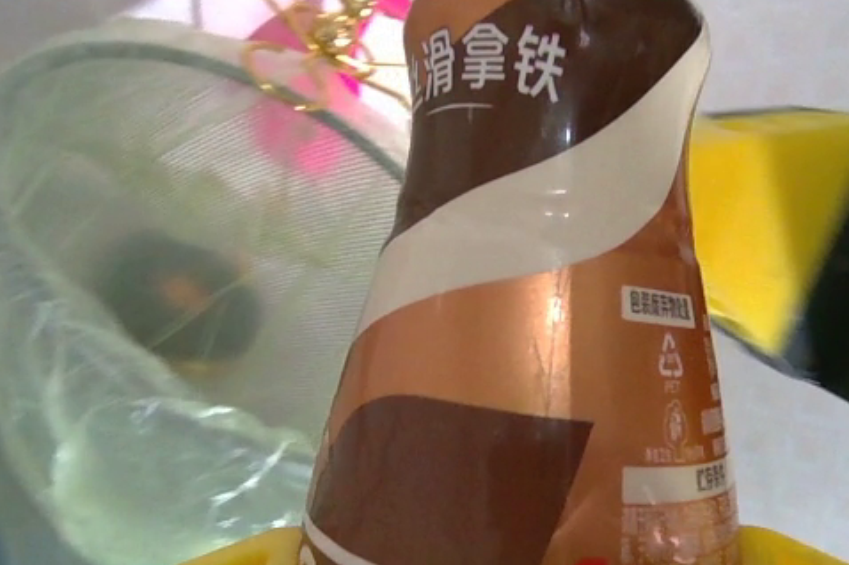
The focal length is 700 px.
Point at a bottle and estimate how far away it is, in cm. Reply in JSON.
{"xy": [517, 560], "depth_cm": 6.4}
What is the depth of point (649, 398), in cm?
7.0
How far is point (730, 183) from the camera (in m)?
0.139
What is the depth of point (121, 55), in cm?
33.4
